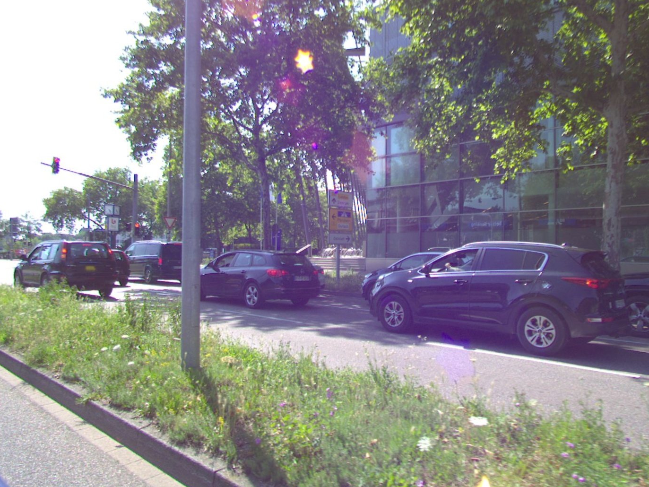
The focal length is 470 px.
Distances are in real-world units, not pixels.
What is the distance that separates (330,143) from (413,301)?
676 inches

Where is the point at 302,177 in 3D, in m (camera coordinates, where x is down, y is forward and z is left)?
(-3.65, 26.85, 1.19)

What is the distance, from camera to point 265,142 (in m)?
21.8

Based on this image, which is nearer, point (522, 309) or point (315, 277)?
point (522, 309)

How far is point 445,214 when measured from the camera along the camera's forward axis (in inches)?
1041

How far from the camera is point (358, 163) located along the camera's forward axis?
21869 mm

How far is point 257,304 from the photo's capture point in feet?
39.1

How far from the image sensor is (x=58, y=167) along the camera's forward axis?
2523 cm

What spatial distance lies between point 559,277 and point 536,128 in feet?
36.9

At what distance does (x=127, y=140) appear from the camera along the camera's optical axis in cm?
2120

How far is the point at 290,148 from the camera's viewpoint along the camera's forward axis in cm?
2327

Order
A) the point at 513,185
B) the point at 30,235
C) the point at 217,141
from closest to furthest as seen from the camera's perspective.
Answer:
1. the point at 217,141
2. the point at 513,185
3. the point at 30,235

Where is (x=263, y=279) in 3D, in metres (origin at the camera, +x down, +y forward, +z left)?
(0.85, 11.66, 1.47)

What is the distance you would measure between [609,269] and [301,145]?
18.4m

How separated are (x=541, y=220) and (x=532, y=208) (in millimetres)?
48343

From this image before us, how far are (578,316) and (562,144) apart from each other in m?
12.3

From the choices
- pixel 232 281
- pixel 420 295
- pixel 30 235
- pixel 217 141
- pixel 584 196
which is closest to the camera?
pixel 420 295

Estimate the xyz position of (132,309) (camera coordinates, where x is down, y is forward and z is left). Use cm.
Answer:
(146, 1109, 436)

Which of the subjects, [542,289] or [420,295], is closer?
[542,289]

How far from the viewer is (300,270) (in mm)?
12035

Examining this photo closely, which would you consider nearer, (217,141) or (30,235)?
(217,141)

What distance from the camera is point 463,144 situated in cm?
1757

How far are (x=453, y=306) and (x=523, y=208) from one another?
17.9 metres
